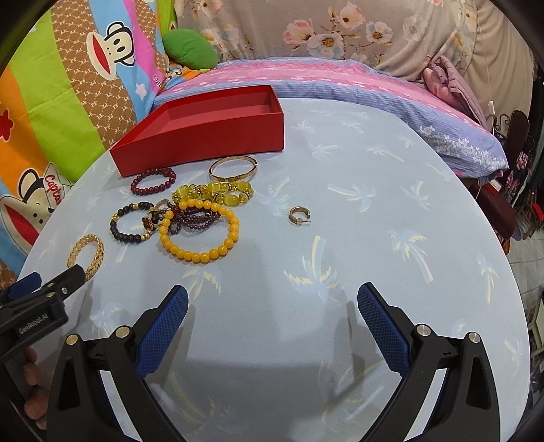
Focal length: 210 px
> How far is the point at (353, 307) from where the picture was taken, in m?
0.123
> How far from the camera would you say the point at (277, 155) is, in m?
0.246
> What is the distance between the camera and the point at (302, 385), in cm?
9.3
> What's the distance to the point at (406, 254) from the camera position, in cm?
14.5
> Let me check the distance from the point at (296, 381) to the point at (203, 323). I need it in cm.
6.9
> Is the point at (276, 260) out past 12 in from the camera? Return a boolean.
False
